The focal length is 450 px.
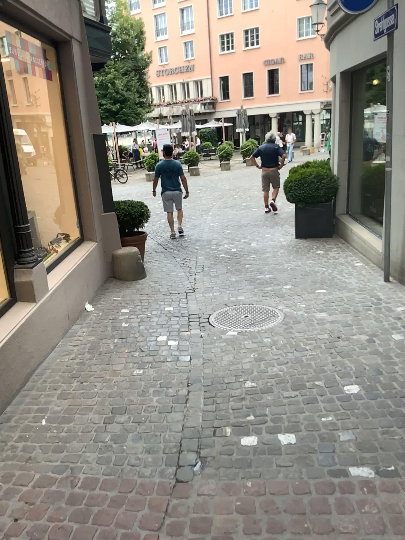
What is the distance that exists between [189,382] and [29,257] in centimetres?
170

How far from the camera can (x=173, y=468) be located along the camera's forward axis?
2.34 metres

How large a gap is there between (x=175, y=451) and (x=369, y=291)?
3.10 metres

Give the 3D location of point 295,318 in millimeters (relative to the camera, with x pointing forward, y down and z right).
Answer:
(4266, 519, 893)

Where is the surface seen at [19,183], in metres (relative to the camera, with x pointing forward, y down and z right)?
(3.57, -0.64, -1.46)

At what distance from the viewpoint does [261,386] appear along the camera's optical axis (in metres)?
3.09

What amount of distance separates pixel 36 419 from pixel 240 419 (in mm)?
1283

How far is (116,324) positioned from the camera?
436 cm

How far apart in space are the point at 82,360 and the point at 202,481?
1.70 m

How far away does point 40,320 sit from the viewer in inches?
138

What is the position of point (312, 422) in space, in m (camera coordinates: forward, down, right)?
(2.64, 0.93, 0.65)

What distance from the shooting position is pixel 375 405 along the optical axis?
2721 millimetres

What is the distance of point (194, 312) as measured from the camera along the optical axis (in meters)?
4.64

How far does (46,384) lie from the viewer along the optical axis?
323cm

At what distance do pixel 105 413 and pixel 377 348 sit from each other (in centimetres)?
208

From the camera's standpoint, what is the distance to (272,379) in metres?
3.16

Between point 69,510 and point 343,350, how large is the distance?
7.45 ft

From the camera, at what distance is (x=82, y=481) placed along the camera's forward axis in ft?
7.41
